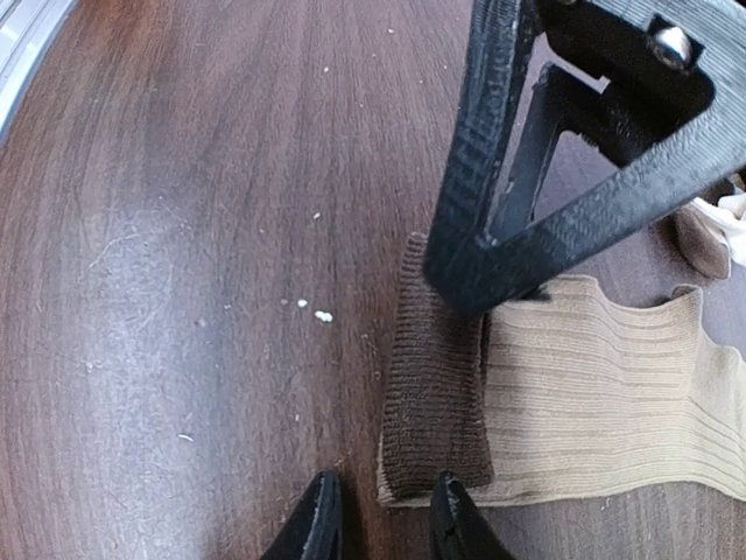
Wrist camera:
The z-distance from the camera to the tan ribbed sock at (607,399) is 122 millimeters.
Laterally, the tan ribbed sock at (607,399) lies away from the gripper tips by 81 millimeters right.
